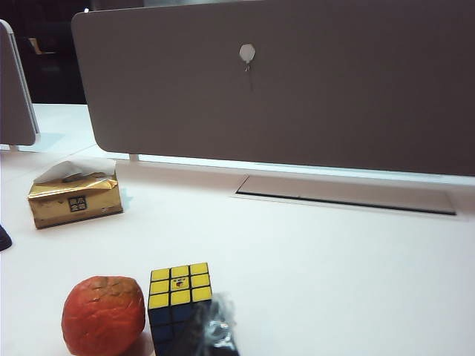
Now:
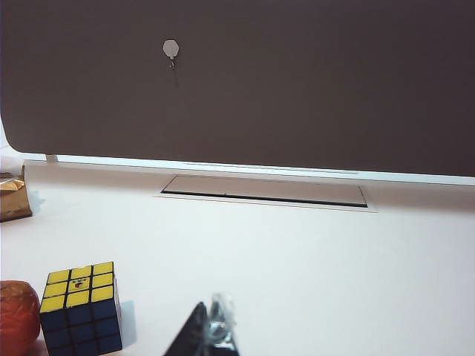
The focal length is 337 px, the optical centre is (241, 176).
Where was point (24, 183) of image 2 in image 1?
[116, 182]
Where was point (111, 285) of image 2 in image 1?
[209, 286]
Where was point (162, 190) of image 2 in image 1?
[236, 191]
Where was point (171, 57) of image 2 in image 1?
[247, 61]
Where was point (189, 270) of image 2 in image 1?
[272, 273]
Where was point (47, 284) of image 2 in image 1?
[151, 281]
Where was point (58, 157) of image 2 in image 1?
[140, 156]
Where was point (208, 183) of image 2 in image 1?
[281, 185]
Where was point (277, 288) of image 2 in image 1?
[364, 299]
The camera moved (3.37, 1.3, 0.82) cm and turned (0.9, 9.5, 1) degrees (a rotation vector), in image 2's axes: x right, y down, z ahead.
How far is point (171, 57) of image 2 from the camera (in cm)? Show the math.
In image 1: (247, 61)
Lens distortion: small
Without the rotation = (247, 61) rotated by (-0.9, -9.5, -1) degrees = (189, 66)
Parallax in x = 189 − 171 = 18 px
Pixels from centre = 189 − 241 = -52 px
Depth = (focal length × move right − pixels from centre × move ahead) / parallax = (337 × 3.37 − (-52) × 0.82) / 18 = (1135.69 − (-42.64)) / 18 = 1178.33 / 18 = 65.5 cm
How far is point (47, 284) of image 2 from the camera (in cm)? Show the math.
In image 1: (151, 281)
Lens distortion: small
Without the rotation = (151, 281) rotated by (-0.9, -9.5, -1) degrees = (89, 296)
Parallax in x = 89 − 47 = 42 px
Pixels from centre = 89 − 241 = -152 px
Depth = (focal length × move right − pixels from centre × move ahead) / parallax = (337 × 3.37 − (-152) × 0.82) / 42 = (1135.69 − (-124.64)) / 42 = 1260.33 / 42 = 30.0 cm
